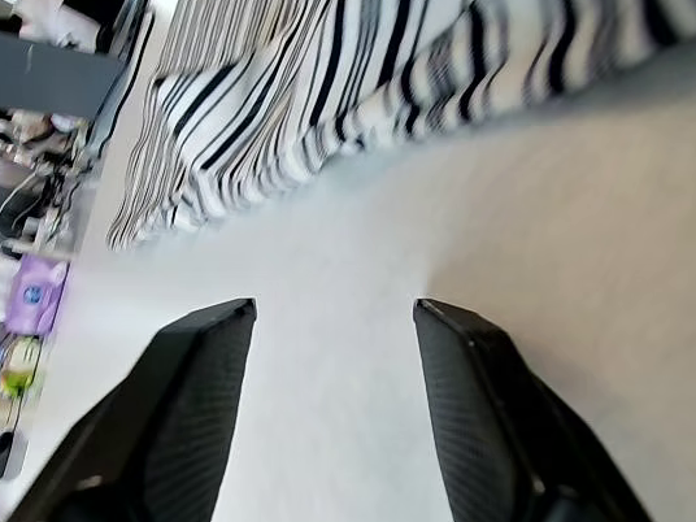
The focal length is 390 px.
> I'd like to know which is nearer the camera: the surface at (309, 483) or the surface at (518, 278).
surface at (518, 278)
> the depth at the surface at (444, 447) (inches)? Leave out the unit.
3.0
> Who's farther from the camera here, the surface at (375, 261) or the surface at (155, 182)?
surface at (155, 182)
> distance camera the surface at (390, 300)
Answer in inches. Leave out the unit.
4.7
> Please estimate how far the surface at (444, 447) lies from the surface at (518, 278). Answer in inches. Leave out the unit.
1.6
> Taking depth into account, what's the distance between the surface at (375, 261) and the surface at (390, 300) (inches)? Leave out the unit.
0.6
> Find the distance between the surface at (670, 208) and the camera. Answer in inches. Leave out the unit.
2.9
